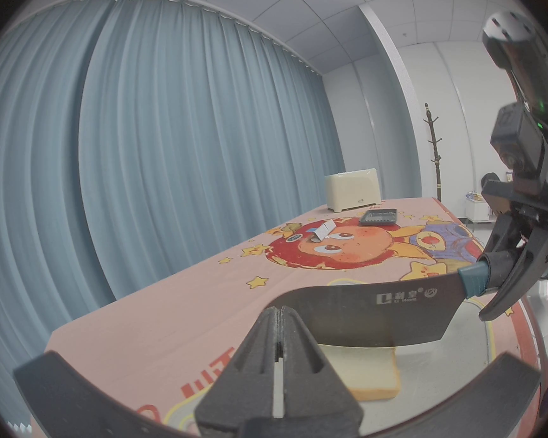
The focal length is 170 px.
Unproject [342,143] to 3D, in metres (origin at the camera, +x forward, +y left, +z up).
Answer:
(2.621, -1.190, 1.323)

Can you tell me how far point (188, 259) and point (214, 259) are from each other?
0.55m

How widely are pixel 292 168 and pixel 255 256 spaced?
137.7 cm

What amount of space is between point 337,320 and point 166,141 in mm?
1059

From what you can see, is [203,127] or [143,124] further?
[203,127]

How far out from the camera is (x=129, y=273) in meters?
0.59

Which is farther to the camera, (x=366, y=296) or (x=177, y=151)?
(x=177, y=151)

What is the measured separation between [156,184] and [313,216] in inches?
31.85

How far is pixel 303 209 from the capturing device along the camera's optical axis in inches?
66.95

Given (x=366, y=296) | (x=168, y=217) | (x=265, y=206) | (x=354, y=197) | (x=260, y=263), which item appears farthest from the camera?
(x=265, y=206)

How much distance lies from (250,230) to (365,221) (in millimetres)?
902

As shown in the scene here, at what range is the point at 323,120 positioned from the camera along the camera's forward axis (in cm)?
224.9

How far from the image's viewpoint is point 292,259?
32.8 centimetres

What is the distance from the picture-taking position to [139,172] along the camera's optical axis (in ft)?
2.28

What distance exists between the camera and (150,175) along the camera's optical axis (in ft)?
2.40

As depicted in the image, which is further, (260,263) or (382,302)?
(260,263)

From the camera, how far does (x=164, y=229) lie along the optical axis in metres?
0.79

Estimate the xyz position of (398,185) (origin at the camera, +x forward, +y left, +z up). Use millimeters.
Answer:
(2213, -1951, 549)

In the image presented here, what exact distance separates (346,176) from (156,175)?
92.4 cm

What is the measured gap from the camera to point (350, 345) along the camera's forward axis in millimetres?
89

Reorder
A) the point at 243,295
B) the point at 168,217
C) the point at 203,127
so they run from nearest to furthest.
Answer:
the point at 243,295
the point at 168,217
the point at 203,127

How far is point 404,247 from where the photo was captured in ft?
0.84

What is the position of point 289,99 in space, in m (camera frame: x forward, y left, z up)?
(1.665, -0.181, 1.388)
